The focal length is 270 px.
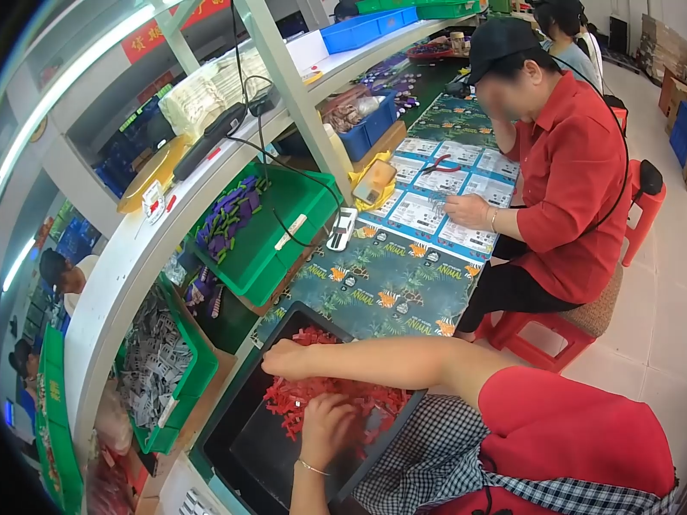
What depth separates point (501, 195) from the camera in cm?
59.6

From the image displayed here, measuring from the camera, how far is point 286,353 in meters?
0.429

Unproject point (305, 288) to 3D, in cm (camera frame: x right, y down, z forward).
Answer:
(-9.4, 7.7, 65.2)

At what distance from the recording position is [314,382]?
469 mm

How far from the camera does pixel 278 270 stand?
23.42 inches

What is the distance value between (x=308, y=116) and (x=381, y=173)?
0.300 meters

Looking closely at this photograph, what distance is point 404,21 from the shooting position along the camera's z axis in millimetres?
735

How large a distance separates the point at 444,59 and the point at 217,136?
60.16 inches

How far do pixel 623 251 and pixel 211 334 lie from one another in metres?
1.871

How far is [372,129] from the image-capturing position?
2.444 feet

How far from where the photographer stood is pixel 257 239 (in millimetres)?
738

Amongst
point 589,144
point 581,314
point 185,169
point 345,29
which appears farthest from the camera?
point 345,29

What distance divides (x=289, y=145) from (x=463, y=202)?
25.14 inches

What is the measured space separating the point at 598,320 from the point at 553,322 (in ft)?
0.542

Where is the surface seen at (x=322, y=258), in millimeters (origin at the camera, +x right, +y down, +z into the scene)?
(-53, 4, 682)

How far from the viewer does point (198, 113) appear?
19.71 inches

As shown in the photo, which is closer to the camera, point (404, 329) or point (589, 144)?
point (589, 144)

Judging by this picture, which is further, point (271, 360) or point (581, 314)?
point (581, 314)

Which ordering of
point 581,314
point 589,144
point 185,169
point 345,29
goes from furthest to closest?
1. point 345,29
2. point 581,314
3. point 185,169
4. point 589,144

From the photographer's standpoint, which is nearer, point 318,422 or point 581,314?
point 318,422

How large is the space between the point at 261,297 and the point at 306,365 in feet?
0.810

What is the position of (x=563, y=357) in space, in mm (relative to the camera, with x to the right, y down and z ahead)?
(761, 366, 648)

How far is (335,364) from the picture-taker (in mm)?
389
